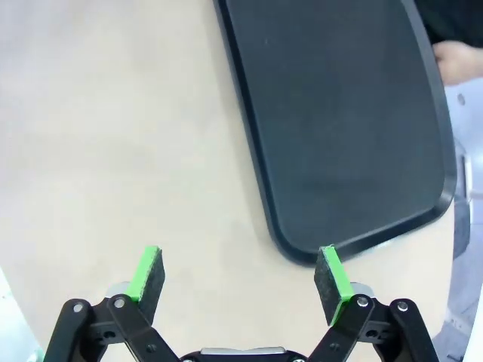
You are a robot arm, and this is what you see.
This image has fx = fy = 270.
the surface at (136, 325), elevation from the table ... 7 in.
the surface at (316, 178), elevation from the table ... 0 in.
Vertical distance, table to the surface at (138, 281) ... 6 in.
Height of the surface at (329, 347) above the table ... 8 in.
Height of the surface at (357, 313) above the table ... 7 in.
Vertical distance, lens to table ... 10 in.
